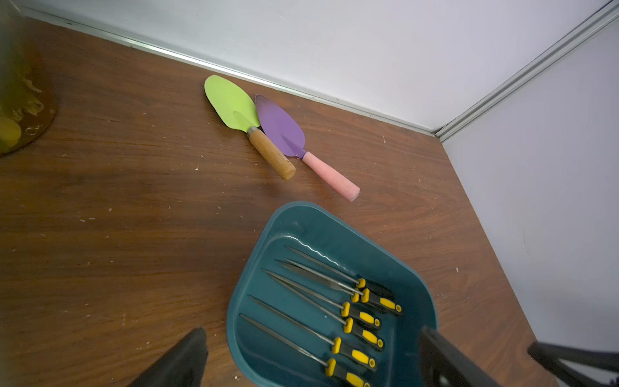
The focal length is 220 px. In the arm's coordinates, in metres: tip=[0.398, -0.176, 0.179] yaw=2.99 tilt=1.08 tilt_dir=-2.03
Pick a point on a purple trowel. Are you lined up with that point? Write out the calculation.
Purple trowel: pixel (282, 129)
Spot straight below the gripper: (230, 341)
Offset right in the image: about 0.030 m
Offset up in the image: about 0.280 m
Image right, in the arm's axes = (cos(yaw), sin(yaw)) = (cos(2.99), sin(2.99)) = (-0.989, 0.151)
Image up, in the arm's axes = (-sin(yaw), cos(yaw)) = (-0.151, -0.989)
Move = offset right * image right + offset up * image up = 0.030 * (-0.989, 0.151) + 0.280 * (-0.151, -0.989) = (-0.072, -0.272) m
New position = tip + move = (0.398, -0.176) + (-0.072, -0.272) = (0.326, -0.448) m
Distance to move = sqrt((-0.072)^2 + (-0.272)^2) = 0.281 m
Lined up (within 0.02 m)? 0.281 >= 0.02, so no
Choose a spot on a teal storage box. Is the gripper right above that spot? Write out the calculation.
Teal storage box: pixel (301, 226)
Spot straight below the gripper: (230, 341)
Offset right in the image: about 0.059 m
Offset up in the image: about 0.115 m
Image right, in the arm's axes = (cos(yaw), sin(yaw)) = (cos(2.99), sin(2.99)) = (-0.989, 0.151)
Image up, in the arm's axes = (-sin(yaw), cos(yaw)) = (-0.151, -0.989)
Move = offset right * image right + offset up * image up = 0.059 * (-0.989, 0.151) + 0.115 * (-0.151, -0.989) = (-0.076, -0.105) m
New position = tip + move = (0.398, -0.176) + (-0.076, -0.105) = (0.322, -0.281) m
Distance to move = sqrt((-0.076)^2 + (-0.105)^2) = 0.130 m
Lined up (within 0.02 m)? 0.130 >= 0.02, so no
